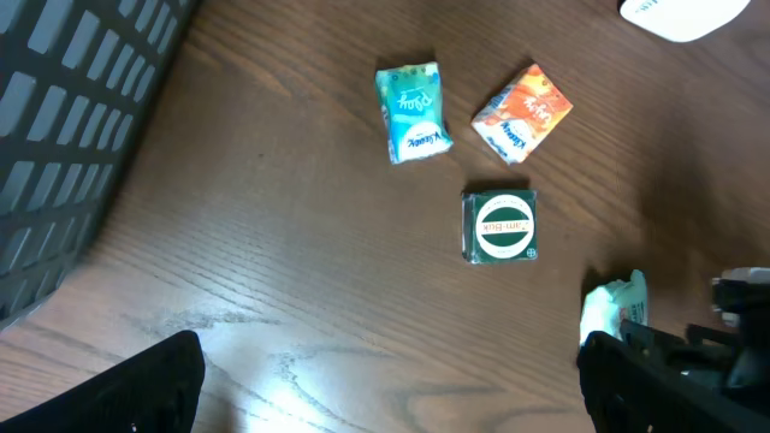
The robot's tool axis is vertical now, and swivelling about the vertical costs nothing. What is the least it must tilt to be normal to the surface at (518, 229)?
2°
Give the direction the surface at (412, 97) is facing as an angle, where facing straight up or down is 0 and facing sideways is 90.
6°
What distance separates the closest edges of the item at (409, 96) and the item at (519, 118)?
3.0 centimetres
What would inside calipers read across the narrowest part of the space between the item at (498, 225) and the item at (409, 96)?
4.3 centimetres
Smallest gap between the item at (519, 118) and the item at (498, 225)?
2.5 centimetres
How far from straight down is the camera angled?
11°
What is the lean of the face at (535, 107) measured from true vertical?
79°
